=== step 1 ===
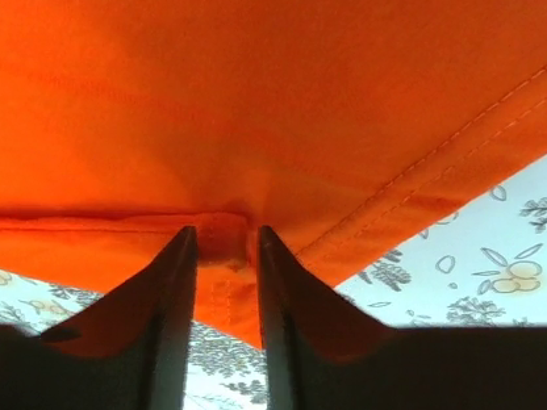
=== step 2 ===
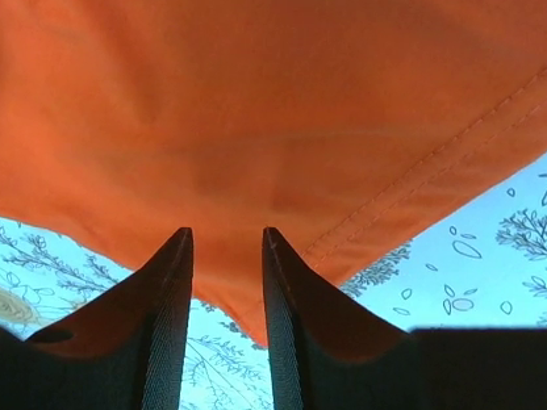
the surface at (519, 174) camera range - 14.0 cm
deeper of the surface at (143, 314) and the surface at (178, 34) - The surface at (178, 34)
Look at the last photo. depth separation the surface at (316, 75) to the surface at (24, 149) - 3.3 cm
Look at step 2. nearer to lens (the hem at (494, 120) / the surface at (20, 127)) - The hem at (494, 120)
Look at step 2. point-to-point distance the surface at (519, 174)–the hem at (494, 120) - 2.2 cm
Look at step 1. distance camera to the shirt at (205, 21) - 10.9 cm
